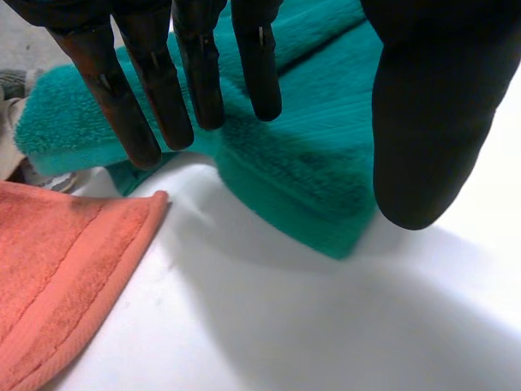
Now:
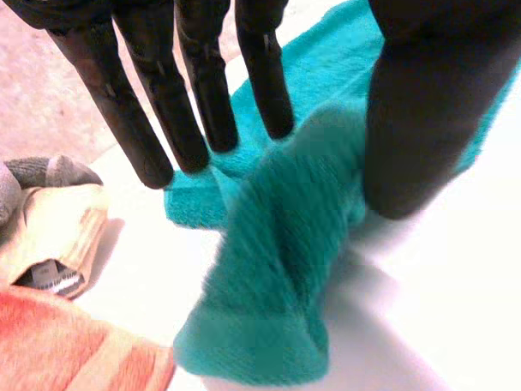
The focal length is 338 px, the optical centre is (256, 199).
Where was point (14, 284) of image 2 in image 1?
[7, 180]
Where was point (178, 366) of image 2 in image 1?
[171, 203]
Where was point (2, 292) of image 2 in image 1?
out of view
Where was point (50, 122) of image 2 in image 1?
[16, 60]
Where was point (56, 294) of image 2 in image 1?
[49, 190]
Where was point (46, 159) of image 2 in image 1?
[23, 72]
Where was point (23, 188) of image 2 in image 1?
[4, 97]
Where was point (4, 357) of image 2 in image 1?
[9, 244]
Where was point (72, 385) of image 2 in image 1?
[77, 241]
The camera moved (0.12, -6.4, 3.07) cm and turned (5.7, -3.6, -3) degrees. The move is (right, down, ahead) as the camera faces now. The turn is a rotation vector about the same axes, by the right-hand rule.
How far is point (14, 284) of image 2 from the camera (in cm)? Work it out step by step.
Same point in image 1: (7, 180)
Lens distortion: small
Corrected for the turn = (7, 180) rotated by (-5.7, 3.6, 3) degrees = (39, 202)
Shift in y = 202 - 284 = -82 px
Pixels from centre = 202 - 199 = 3 px
Depth = (focal length · move down - pixels from centre · move ahead) / shift = (338 · (-6.4) - 3 · 3.07) / (-82) = (-2163.2 - 9.21) / (-82) = -2172.41 / (-82) = 26.5 cm
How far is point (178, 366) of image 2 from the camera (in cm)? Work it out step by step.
Same point in image 1: (171, 203)
Lens distortion: small
Corrected for the turn = (171, 203) rotated by (-5.7, 3.6, 3) degrees = (192, 233)
Shift in y = 233 - 366 = -133 px
Pixels from centre = 233 - 199 = 34 px
Depth = (focal length · move down - pixels from centre · move ahead) / shift = (338 · (-6.4) - 34 · 3.07) / (-133) = (-2163.2 - 104.38) / (-133) = -2267.58 / (-133) = 17.0 cm
